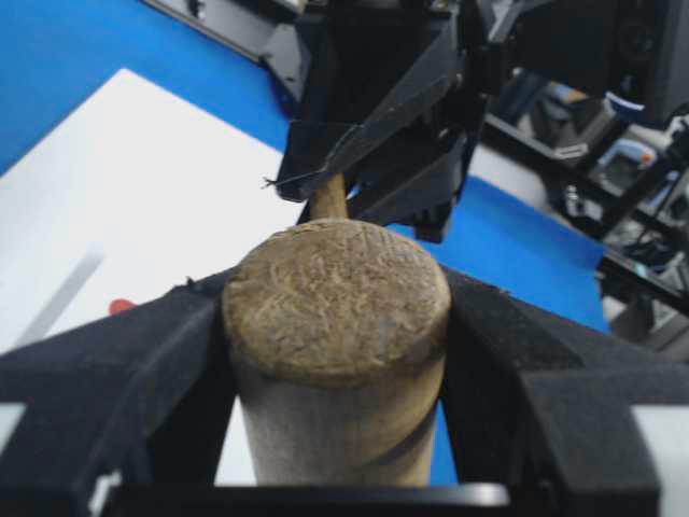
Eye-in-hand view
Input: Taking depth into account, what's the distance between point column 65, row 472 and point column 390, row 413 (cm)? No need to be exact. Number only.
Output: 5
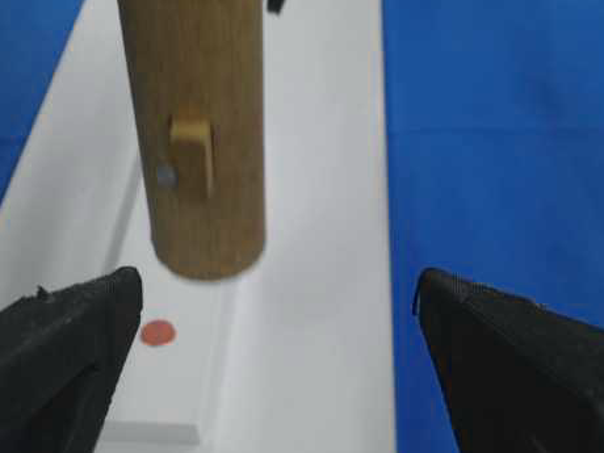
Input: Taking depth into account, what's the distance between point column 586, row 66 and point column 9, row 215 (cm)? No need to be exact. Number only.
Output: 39
